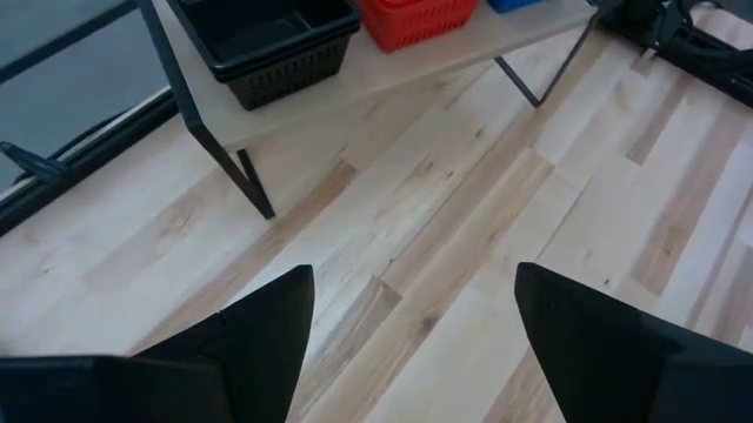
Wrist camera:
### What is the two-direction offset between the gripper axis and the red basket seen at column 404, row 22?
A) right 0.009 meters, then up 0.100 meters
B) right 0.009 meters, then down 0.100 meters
A

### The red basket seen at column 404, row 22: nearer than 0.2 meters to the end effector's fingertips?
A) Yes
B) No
B

